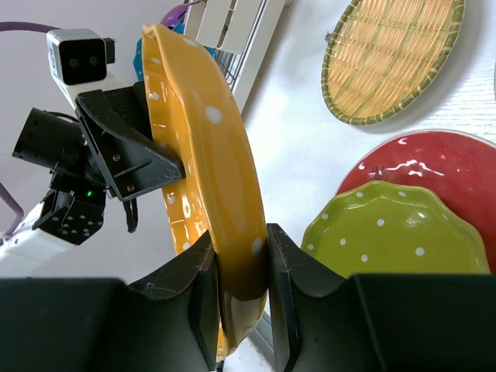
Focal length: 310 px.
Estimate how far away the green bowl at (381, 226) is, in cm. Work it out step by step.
True size ~ 16.2 cm
Edge pixels: (306, 230), (472, 226)
Size in the image = sqrt((472 - 306)**2 + (230 - 226)**2) = 166 px
Distance from the camera = focal length * true size / size in the image = 310 * 16.2 / 166 = 30.3 cm
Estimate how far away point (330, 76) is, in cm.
40.1
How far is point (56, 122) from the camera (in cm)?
32.0
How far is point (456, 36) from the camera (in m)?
0.257
